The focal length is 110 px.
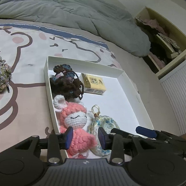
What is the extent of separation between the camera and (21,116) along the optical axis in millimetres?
173

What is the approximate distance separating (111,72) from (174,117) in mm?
902

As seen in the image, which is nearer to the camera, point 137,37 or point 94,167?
point 94,167

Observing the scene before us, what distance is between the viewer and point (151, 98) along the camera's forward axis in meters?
0.621

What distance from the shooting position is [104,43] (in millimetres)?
641

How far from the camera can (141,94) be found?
22.21 inches

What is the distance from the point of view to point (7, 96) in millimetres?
173

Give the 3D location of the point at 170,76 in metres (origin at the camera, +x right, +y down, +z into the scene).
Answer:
(0.814, -0.198, 0.896)

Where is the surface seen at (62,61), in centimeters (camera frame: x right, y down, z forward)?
(-8.2, -8.9, 27.9)

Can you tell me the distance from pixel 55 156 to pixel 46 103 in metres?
0.185

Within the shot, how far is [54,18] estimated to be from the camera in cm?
47.2

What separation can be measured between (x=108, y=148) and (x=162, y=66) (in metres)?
1.222

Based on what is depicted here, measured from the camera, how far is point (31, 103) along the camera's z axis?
20.2cm

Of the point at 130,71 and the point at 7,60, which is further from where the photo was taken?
the point at 130,71

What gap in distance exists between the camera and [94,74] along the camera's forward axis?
382mm

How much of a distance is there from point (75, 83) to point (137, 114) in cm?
27.4

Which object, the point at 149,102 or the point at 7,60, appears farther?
the point at 149,102
